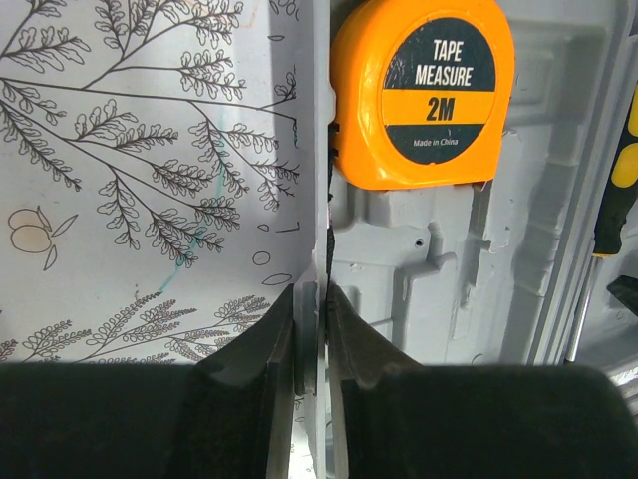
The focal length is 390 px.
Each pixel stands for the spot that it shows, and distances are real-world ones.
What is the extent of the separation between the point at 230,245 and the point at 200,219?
0.047ft

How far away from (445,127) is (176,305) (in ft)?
0.345

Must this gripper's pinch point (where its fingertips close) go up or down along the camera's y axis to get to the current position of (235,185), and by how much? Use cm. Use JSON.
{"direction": "up", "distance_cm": 3.8}

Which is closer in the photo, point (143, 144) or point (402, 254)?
point (143, 144)

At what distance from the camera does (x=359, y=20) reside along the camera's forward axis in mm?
97

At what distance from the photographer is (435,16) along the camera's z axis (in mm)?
99

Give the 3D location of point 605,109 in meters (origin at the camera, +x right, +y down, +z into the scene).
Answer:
(0.105, -0.050, 0.142)

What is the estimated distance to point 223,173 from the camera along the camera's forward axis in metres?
0.124

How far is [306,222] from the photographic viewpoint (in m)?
0.130

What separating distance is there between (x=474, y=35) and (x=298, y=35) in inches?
1.99

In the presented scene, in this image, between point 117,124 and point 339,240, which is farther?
point 339,240

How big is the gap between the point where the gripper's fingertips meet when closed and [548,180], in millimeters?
109

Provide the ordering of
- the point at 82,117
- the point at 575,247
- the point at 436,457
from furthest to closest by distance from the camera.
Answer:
the point at 575,247
the point at 82,117
the point at 436,457

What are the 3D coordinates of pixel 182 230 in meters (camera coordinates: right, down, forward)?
(-0.045, -0.005, 0.126)

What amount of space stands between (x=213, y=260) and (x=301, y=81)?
66 millimetres

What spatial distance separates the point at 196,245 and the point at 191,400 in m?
0.101

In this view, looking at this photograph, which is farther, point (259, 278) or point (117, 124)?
point (259, 278)

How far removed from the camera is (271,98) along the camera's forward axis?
0.121 meters

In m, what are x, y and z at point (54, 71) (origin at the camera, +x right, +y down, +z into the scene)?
(-0.068, -0.044, 0.098)

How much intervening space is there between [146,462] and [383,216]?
10.6cm

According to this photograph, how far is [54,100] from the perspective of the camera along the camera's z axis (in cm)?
10.0

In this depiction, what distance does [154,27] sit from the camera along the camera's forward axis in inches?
4.03

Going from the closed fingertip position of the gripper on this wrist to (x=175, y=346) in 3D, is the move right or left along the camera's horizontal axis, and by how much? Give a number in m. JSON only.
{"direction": "left", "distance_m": 0.049}

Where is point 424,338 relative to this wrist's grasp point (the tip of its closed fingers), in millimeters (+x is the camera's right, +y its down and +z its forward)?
(47, 21, 12)

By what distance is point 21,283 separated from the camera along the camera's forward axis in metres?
0.114

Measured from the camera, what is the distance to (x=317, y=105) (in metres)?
0.101

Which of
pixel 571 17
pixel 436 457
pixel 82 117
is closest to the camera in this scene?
pixel 436 457
